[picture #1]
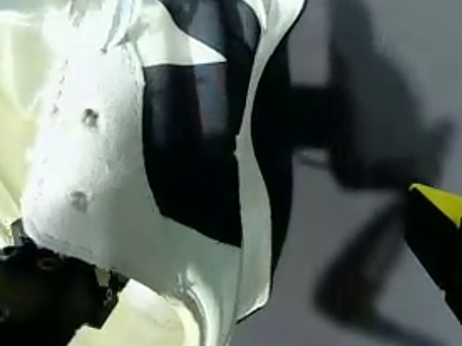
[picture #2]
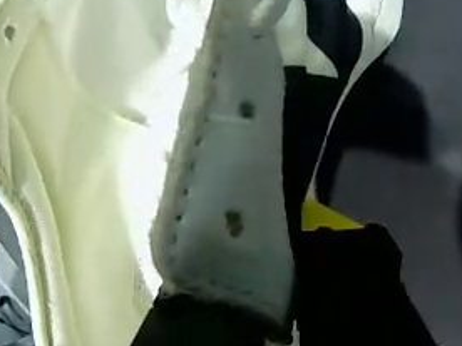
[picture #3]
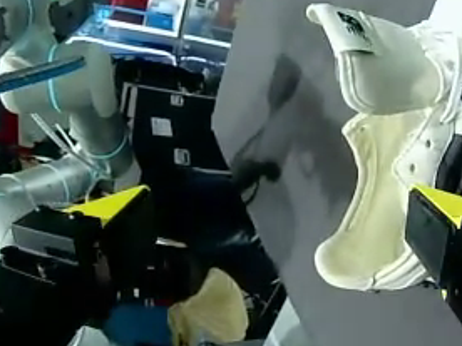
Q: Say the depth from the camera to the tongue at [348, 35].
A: 0.152 m
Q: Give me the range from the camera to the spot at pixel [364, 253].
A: 0.248 m
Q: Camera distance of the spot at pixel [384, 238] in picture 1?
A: 0.162 m
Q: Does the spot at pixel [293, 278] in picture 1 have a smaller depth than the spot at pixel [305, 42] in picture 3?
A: yep
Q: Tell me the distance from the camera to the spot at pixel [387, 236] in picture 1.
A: 0.161 m
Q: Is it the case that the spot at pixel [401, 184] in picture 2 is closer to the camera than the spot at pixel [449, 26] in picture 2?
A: nope
